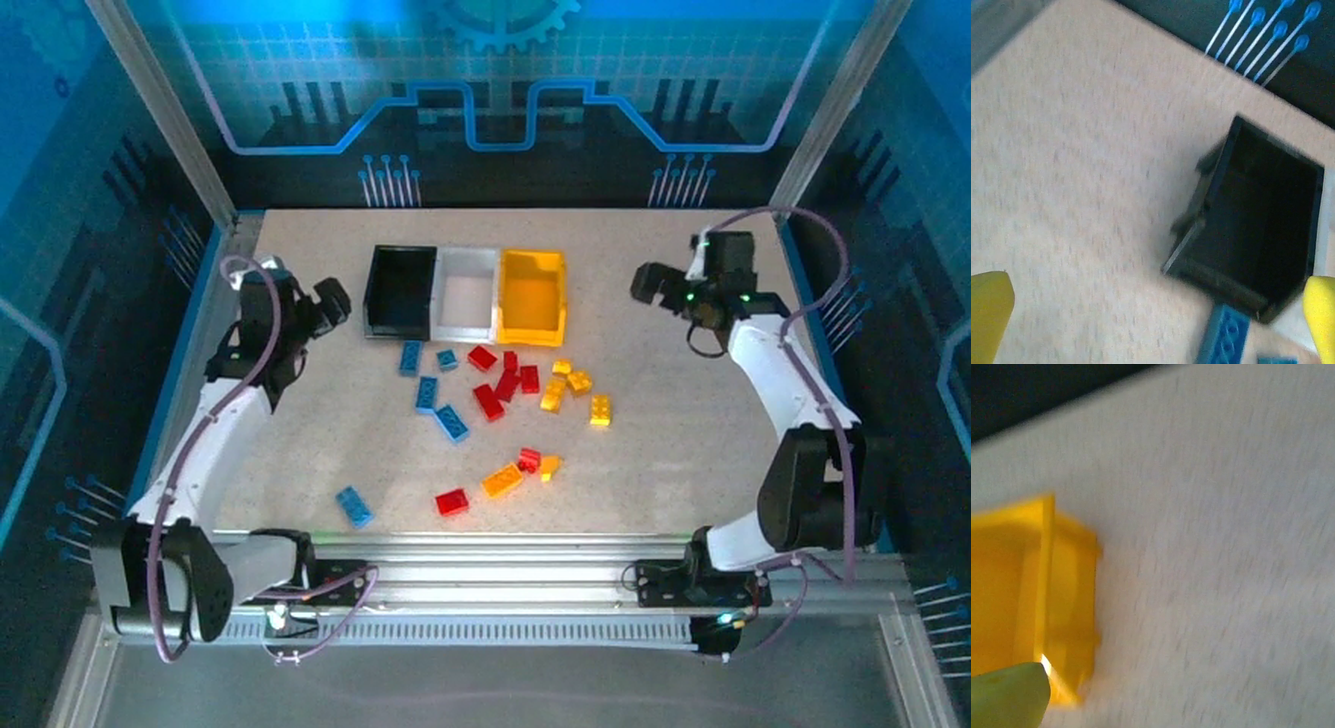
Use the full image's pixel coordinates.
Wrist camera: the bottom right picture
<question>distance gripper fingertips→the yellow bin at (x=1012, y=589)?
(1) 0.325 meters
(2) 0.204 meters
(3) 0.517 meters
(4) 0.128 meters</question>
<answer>1</answer>
